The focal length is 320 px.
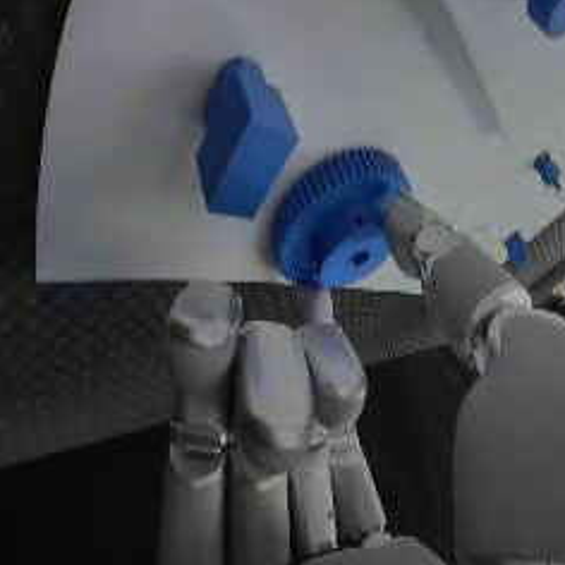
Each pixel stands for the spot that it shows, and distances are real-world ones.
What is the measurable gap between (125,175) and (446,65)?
10.1 centimetres

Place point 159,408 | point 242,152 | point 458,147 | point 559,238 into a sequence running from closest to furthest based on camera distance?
point 242,152 → point 458,147 → point 159,408 → point 559,238

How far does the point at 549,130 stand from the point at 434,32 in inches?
4.63

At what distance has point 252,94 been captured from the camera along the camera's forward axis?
66 millimetres

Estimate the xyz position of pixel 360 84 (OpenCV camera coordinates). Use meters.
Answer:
(0.021, -0.049, 0.092)

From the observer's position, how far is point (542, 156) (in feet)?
0.499

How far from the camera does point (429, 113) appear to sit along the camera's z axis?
0.108 meters

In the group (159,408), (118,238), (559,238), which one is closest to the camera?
(118,238)

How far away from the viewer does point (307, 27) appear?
0.074 meters

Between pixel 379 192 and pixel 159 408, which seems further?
pixel 159 408

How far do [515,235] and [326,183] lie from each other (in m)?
0.238

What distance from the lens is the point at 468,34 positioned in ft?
0.231

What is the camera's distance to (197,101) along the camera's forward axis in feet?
0.263

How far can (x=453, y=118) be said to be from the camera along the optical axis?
4.47 inches

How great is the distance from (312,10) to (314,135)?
3.5cm

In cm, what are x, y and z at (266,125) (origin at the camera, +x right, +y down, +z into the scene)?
(-0.4, -2.4, 6.3)

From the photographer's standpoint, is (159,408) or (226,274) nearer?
(226,274)

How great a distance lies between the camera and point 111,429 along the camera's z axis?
0.674 ft

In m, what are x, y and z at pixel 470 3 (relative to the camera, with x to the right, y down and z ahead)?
(0.041, -0.060, 0.063)

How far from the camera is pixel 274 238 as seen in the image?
13.1 centimetres

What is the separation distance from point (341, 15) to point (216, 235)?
72 mm

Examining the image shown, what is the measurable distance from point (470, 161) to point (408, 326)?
0.238 metres

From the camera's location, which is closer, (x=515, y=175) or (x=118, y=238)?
(x=118, y=238)
